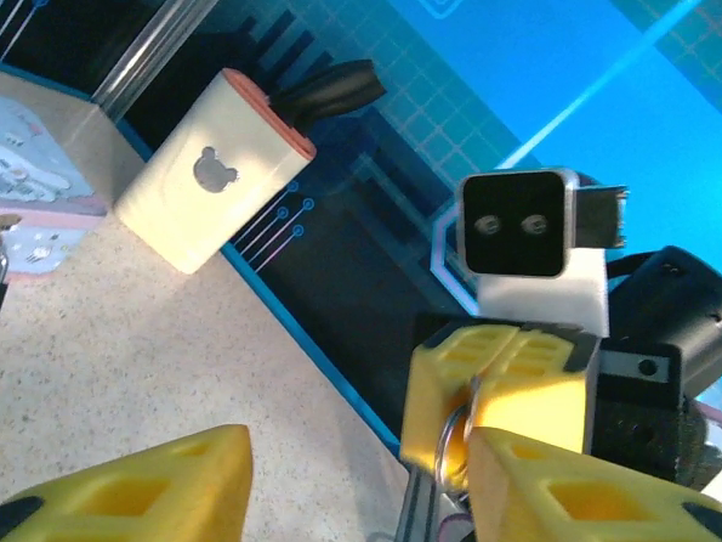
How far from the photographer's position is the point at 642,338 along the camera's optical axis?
0.23 m

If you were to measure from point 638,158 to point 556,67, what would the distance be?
159 millimetres

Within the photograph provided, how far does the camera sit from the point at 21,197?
307 mm

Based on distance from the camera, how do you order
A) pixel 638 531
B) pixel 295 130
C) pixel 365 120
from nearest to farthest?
pixel 638 531
pixel 295 130
pixel 365 120

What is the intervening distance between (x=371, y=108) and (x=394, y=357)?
1.188 ft

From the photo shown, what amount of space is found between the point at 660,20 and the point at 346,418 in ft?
2.10

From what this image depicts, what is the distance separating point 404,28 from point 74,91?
490 millimetres

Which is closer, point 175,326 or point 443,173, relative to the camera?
point 175,326

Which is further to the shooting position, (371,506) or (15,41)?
(15,41)

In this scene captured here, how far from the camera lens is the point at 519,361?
0.14 meters

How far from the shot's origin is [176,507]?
0.06m

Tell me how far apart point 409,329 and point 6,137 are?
517mm

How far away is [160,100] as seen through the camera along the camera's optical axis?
74.6 cm

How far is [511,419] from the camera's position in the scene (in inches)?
4.56

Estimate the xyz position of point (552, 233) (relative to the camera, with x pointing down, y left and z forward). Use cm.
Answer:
(-1.4, -7.3, 18.2)

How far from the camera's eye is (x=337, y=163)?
694 millimetres

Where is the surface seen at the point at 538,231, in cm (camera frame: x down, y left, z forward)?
(-1.5, -6.9, 18.4)

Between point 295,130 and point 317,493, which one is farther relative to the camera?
point 295,130

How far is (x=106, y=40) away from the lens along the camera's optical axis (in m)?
0.68

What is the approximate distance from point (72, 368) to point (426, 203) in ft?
1.58

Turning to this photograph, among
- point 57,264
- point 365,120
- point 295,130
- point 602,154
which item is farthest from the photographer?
point 365,120

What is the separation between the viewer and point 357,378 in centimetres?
71.5

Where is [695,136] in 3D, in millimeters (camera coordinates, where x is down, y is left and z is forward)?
(-168, -420, 597)
